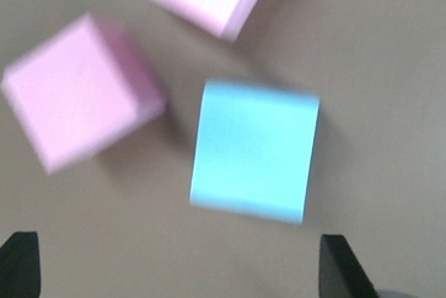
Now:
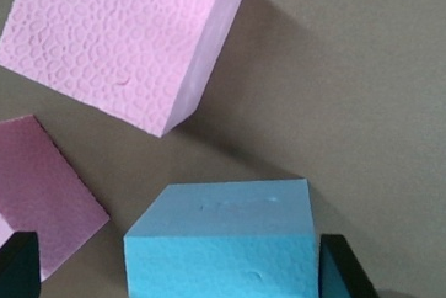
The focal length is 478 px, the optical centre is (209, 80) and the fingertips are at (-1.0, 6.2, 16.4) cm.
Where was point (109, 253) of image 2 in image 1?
[167, 127]
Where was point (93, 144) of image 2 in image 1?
[165, 51]
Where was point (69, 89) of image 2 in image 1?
out of view
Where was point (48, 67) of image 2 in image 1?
out of view
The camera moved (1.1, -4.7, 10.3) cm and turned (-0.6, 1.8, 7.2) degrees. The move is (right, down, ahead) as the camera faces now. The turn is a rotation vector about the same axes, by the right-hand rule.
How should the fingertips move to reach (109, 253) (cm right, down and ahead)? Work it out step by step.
Match in image 1: (167, 127)
Lens distortion: small
Corrected for the turn = (167, 127) rotated by (0.6, -1.8, -7.2) degrees = (158, 128)
Disparity in y = 128 − 253 = -125 px
Pixels from centre = 128 − 80 = 48 px
Depth = (focal length × move down − pixels from centre × move ahead) / disparity = (478 × (-4.7) − 48 × 10.3) / (-125) = (-2246.6 − 494.4) / (-125) = -2741 / (-125) = 21.9 cm
Right of the camera = (x − centre x) × depth / focal length = (109 − 209) × 21.9 / 478 = -4.6 cm
Down from the camera = (y − centre y) × depth / focal length = (253 − 80) × 21.9 / 478 = 7.9 cm
Offset = (right, down, depth) − fingertips = (-4.6, 7.9, 21.9) − (-1.0, 6.2, 16.4) = (-3.6, 1.7, 5.5) cm
Between the fingers? no
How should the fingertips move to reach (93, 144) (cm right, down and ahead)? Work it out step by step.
Match in image 1: (165, 51)
Lens distortion: small
Corrected for the turn = (165, 51) rotated by (0.6, -1.8, -7.2) degrees = (146, 53)
Disparity in y = 53 − 144 = -91 px
Pixels from centre = 53 − 80 = -27 px
Depth = (focal length × move down − pixels from centre × move ahead) / disparity = (478 × (-4.7) − (-27) × 10.3) / (-91) = (-2246.6 − (-278.1)) / (-91) = -1968.5 / (-91) = 21.6 cm
Right of the camera = (x − centre x) × depth / focal length = (93 − 209) × 21.6 / 478 = -5.2 cm
Down from the camera = (y − centre y) × depth / focal length = (144 − 80) × 21.6 / 478 = 2.9 cm
Offset = (right, down, depth) − fingertips = (-5.2, 2.9, 21.6) − (-1.0, 6.2, 16.4) = (-4.2, -3.3, 5.2) cm
Between the fingers? no
